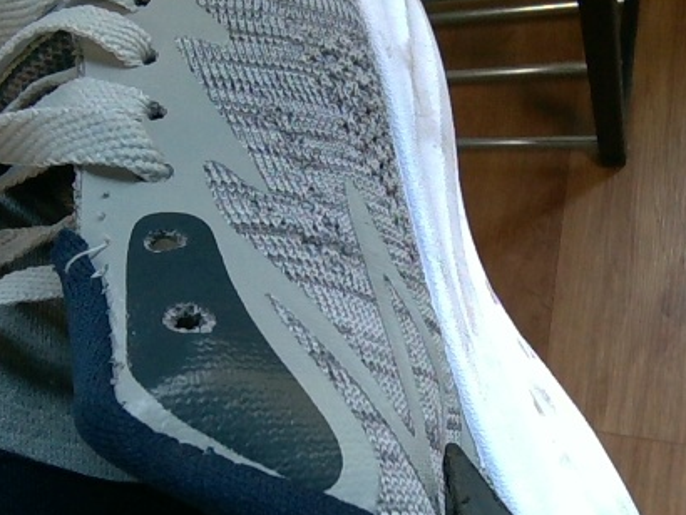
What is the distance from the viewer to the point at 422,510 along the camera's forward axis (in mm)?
71

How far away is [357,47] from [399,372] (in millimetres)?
65

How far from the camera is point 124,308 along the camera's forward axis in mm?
74

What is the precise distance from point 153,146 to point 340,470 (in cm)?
5.1

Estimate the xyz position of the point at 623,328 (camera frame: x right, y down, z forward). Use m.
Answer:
(0.211, 0.053, 0.489)

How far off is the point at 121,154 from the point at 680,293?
483 mm

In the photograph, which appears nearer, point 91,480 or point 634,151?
point 91,480

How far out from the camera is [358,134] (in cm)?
11.2

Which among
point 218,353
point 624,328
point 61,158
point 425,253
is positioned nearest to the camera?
point 218,353

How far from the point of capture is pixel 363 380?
3.07 inches

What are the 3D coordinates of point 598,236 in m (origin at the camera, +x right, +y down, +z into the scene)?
(0.200, -0.016, 0.517)

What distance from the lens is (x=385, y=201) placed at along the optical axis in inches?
4.29

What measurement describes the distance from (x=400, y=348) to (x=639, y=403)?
443 millimetres

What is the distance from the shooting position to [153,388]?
2.66 inches

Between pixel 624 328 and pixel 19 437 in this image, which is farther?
pixel 624 328

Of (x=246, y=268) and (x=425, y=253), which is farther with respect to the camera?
(x=425, y=253)

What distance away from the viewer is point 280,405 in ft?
0.229

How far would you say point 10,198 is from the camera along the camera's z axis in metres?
0.111

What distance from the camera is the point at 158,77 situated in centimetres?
10.3

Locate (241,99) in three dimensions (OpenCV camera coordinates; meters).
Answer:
(-0.015, -0.024, 0.104)

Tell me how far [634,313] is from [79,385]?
0.488m

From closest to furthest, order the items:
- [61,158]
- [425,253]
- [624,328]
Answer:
[61,158], [425,253], [624,328]

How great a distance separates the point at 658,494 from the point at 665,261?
0.171 meters
